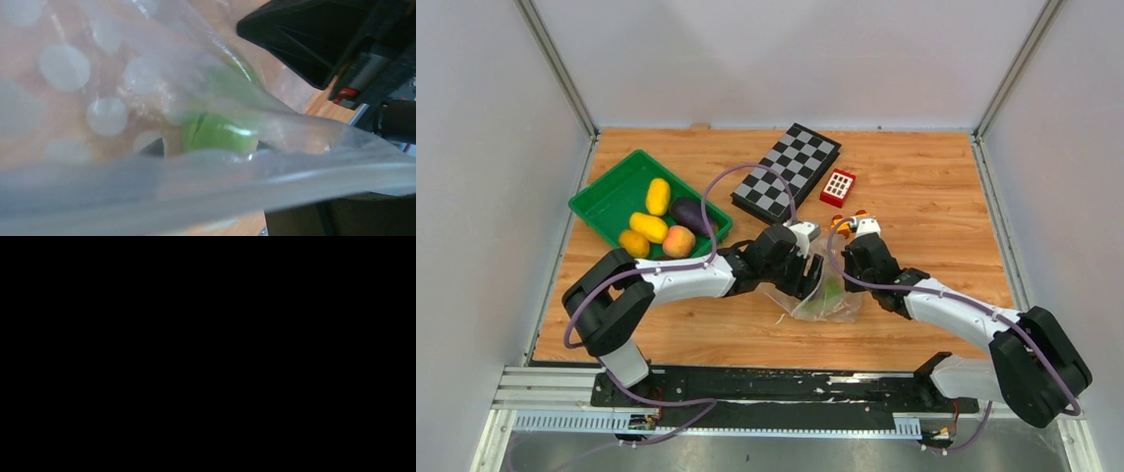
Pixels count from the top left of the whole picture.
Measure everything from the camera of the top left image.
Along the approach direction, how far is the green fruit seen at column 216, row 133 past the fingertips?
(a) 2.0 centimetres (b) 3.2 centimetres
(b) 3.2 centimetres
